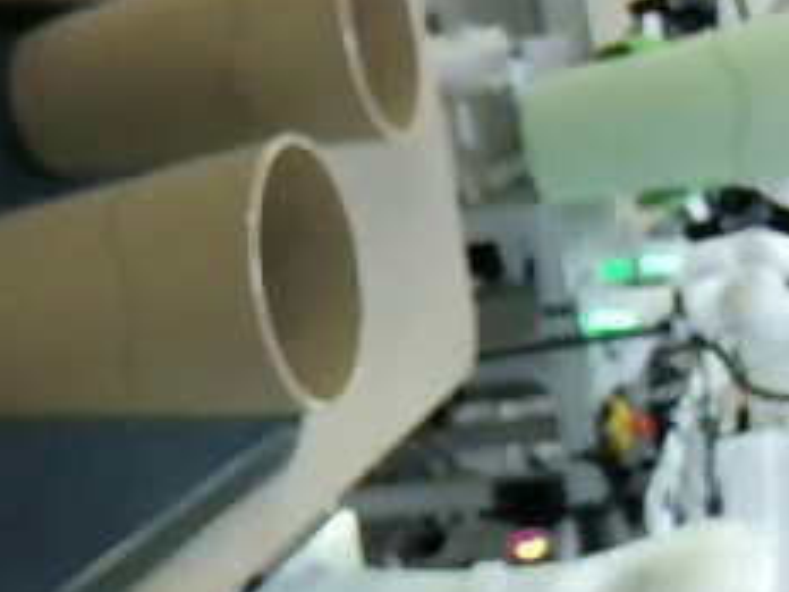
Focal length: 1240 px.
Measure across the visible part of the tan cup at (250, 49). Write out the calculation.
Real size ≈ 17.0 cm
Edges: (11, 80), (416, 28)
Size in the image = sqrt((416 - 11)^2 + (80 - 28)^2) = 408 px
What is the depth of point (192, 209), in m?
0.355
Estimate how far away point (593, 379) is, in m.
2.200
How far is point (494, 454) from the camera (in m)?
2.787
